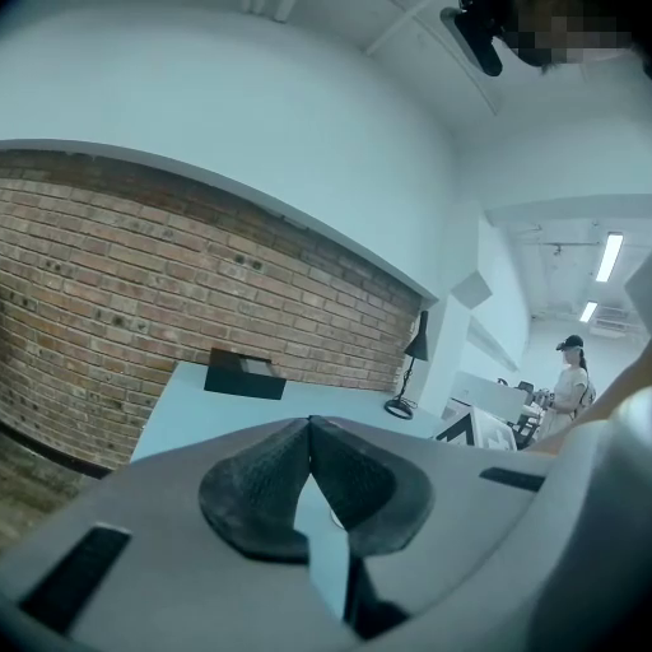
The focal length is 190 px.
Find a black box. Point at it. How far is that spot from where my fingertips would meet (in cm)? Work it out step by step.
Where the fingertips would meet: at (319, 411), depth ≈ 11.0 cm
Black box: at (237, 375), depth ≈ 54.8 cm
Ahead = object depth - fingertip depth = 54.8 - 11.0 = 43.8 cm
Right of the fingertips ≈ -21.5 cm
Down from the fingertips ≈ 10.2 cm
Straight-line distance = √(ahead² + right² + down²) = √(43.8² + (-21.5)² + 10.2²) = 49.8 cm
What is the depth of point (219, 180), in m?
0.538
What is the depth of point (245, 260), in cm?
71.4
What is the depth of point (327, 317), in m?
0.902
